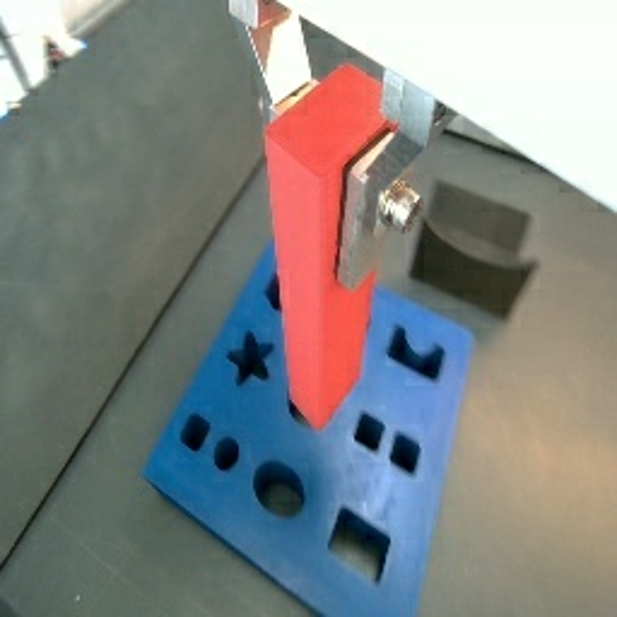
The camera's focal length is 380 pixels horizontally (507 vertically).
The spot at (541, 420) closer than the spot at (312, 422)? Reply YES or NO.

NO.

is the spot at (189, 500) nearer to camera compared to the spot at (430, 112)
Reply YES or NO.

NO.

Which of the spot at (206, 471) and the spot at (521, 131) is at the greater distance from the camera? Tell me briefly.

It would be the spot at (206, 471).

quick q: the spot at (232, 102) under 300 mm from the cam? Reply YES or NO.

NO.

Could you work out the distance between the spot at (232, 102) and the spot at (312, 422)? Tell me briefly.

Looks like 416 mm.

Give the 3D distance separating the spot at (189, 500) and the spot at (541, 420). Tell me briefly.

Straight line: 342 mm.

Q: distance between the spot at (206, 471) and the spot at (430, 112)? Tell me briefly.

Estimated: 284 mm.

